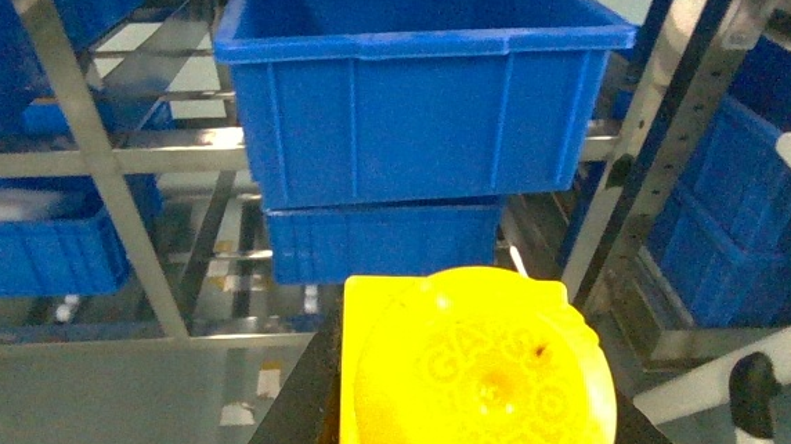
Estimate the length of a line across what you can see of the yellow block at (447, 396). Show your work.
True size ~ 3.4 cm
Opposite edges: (340, 396), (614, 396)
Size in pixels = 614 - 340 = 274 px
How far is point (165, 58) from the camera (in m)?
0.919
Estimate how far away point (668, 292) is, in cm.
96.3
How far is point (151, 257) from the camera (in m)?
0.816
